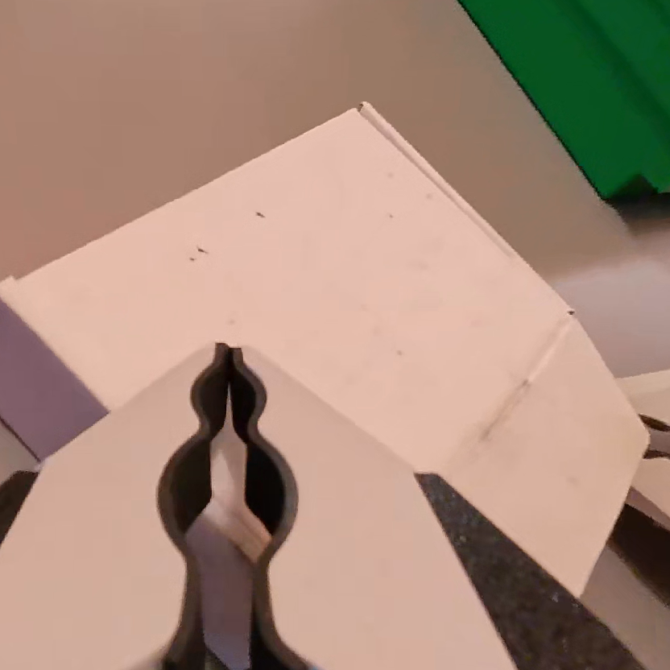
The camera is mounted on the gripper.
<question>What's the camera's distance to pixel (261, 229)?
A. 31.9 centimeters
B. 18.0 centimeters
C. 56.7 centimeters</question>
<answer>B. 18.0 centimeters</answer>
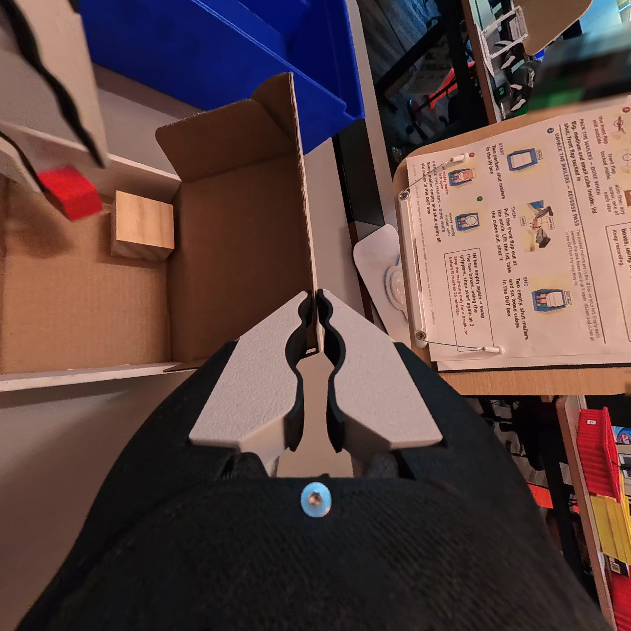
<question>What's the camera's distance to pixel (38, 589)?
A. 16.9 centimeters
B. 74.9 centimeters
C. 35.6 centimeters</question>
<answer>A. 16.9 centimeters</answer>
